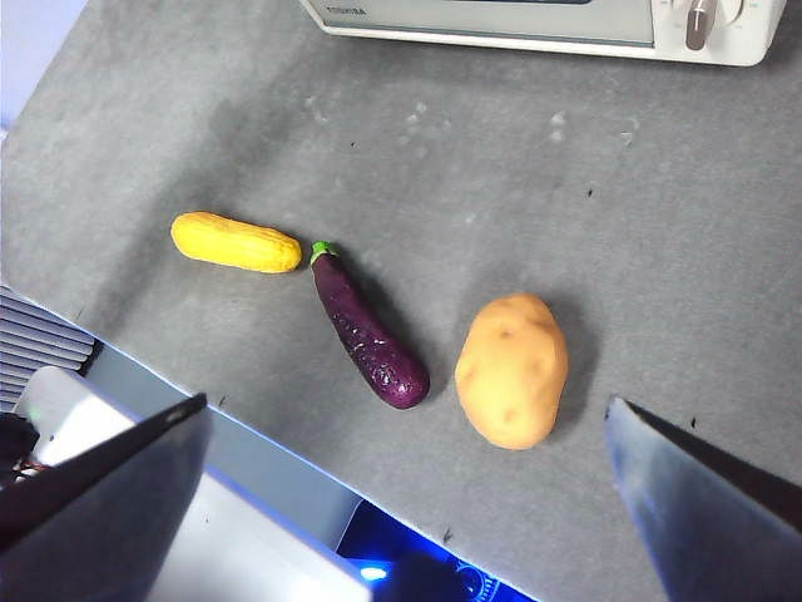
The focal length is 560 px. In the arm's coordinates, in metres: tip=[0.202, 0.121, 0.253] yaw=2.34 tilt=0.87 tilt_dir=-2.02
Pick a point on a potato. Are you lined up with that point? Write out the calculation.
Potato: at (510, 373)
Going straight down, the gripper lands at: (557, 500)
Error right in the picture ≈ -0.012 m
Error up in the picture ≈ 0.063 m
Picture right, in the arm's axes = (cos(yaw), sin(yaw)) = (cos(2.34), sin(2.34)) = (-0.696, 0.718)
Picture up, in the arm's axes = (-sin(yaw), cos(yaw)) = (-0.718, -0.696)
Move = error right × picture right + error up × picture up = -0.012 × (-0.696, 0.718) + 0.063 × (-0.718, -0.696) = (-0.037, -0.052) m
Target = tip + move = (0.202, 0.121) + (-0.037, -0.052) = (0.165, 0.069) m
Distance to move = √((-0.037)² + (-0.052)²) = 0.064 m
Lined up (within 0.02 m)? 0.064 ≥ 0.02, so no
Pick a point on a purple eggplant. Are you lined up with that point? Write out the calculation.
Purple eggplant: at (394, 373)
Going straight down, the gripper lands at: (557, 500)
Error right in the picture ≈ -0.094 m
Error up in the picture ≈ 0.078 m
Picture right, in the arm's axes = (cos(yaw), sin(yaw)) = (cos(2.34), sin(2.34)) = (-0.696, 0.718)
Picture up, in the arm's axes = (-sin(yaw), cos(yaw)) = (-0.718, -0.696)
Move = error right × picture right + error up × picture up = -0.094 × (-0.696, 0.718) + 0.078 × (-0.718, -0.696) = (0.009, -0.122) m
Target = tip + move = (0.202, 0.121) + (0.009, -0.122) = (0.211, -0.001) m
Distance to move = √(0.009² + (-0.122)²) = 0.122 m
Lined up (within 0.02 m)? 0.122 ≥ 0.02, so no
